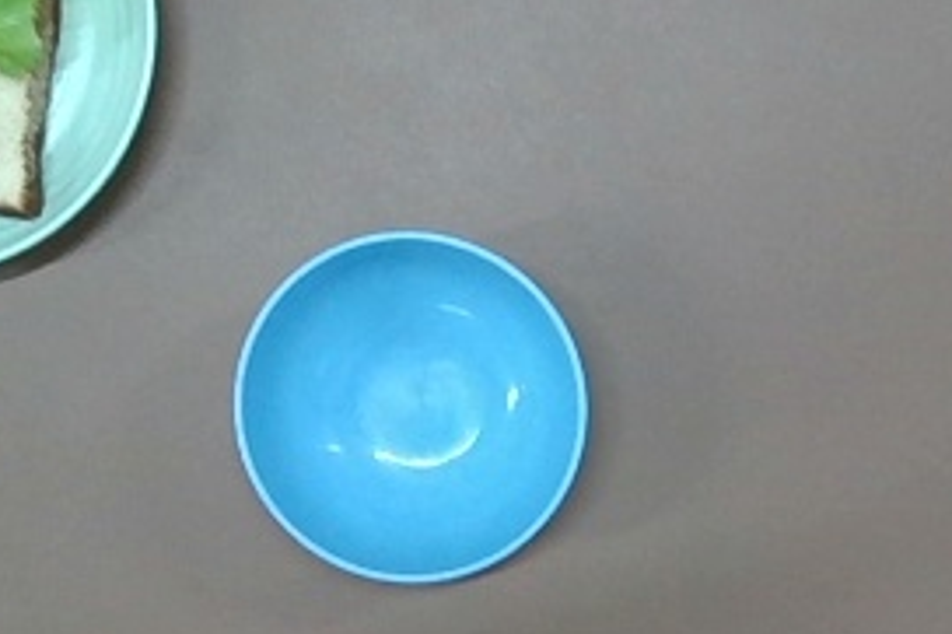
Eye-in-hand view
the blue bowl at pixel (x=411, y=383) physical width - 13.6 centimetres.
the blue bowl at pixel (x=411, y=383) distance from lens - 55.9 centimetres.
